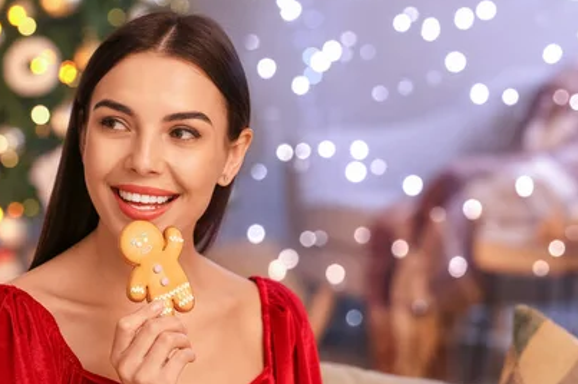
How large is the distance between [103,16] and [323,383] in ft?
8.78

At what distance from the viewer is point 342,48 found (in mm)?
4688

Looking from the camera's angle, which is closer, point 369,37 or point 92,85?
point 92,85

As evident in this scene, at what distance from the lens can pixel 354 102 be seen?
15.4 ft

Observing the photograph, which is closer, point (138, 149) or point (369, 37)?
point (138, 149)

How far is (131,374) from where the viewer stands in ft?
4.02

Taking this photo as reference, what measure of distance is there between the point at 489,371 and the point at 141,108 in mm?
3264

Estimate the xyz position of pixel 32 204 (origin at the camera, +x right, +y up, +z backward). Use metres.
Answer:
(-0.95, -0.05, -4.30)

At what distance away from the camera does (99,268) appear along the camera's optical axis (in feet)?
4.72

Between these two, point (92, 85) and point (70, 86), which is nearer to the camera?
point (92, 85)

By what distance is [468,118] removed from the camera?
14.7ft

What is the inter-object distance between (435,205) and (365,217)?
1.01 ft

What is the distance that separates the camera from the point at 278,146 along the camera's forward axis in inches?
188

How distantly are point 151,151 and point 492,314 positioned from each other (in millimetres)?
3160

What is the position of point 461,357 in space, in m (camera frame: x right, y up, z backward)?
(0.65, -0.62, -4.36)

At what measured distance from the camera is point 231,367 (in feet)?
4.99

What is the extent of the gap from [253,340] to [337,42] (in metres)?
3.23

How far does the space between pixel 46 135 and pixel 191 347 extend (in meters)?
3.02

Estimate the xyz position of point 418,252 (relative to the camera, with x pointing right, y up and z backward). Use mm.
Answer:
(478, -226, -4312)

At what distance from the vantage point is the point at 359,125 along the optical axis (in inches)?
183

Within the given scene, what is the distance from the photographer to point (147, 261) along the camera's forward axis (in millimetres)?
1288
